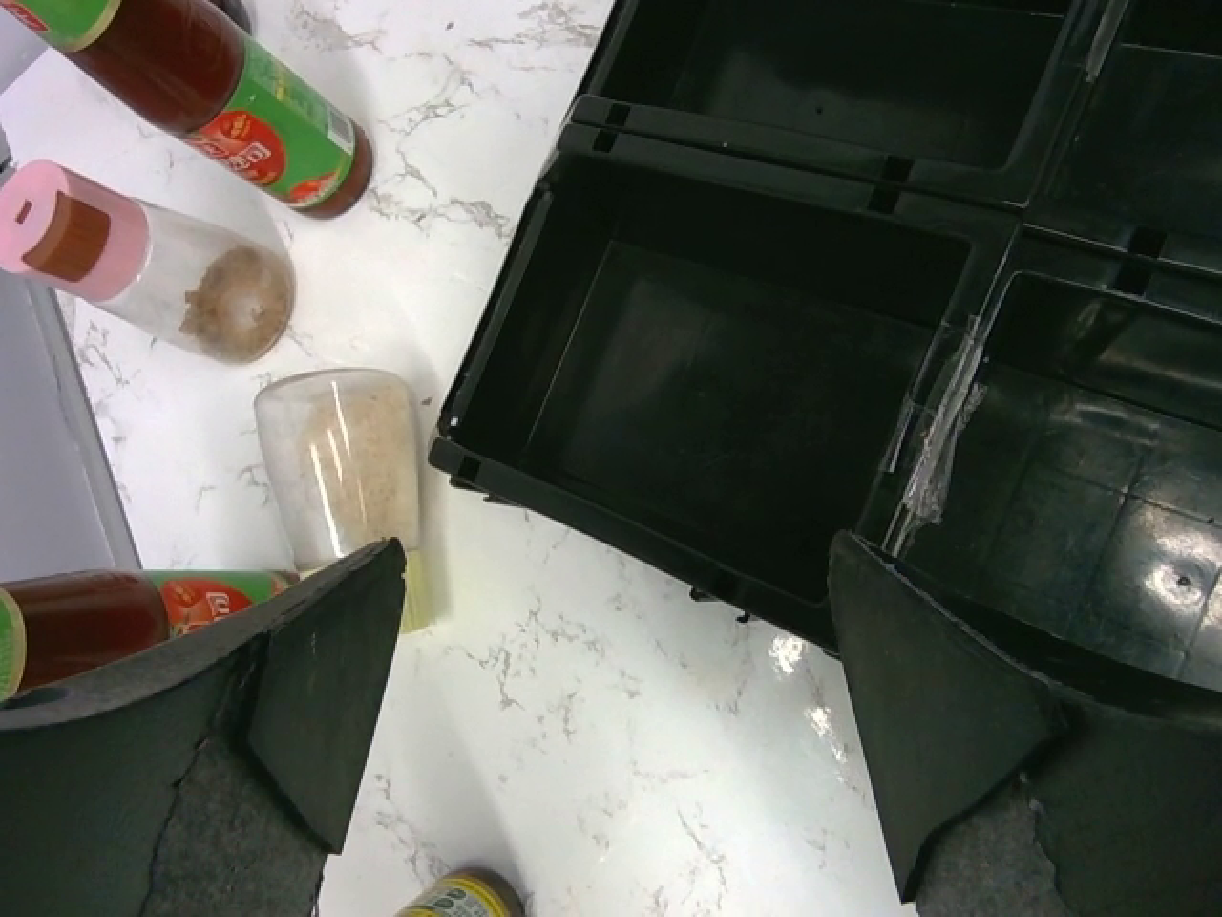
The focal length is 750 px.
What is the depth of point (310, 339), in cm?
37.0
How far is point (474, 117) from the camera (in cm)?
35.5
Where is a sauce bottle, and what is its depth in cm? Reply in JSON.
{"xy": [188, 71], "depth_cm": 27.9}
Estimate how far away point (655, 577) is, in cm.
29.3
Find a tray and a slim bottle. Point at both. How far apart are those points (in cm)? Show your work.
Tray: pixel (715, 339), depth ≈ 29.6 cm
Slim bottle: pixel (184, 277), depth ≈ 32.5 cm
Gap across the image ≈ 23.1 cm
Depth gap = 32.5 - 29.6 = 2.9 cm
Straight-line distance = √(gap across the image² + depth gap²) = √(23.1² + 2.9²) = 23.3 cm
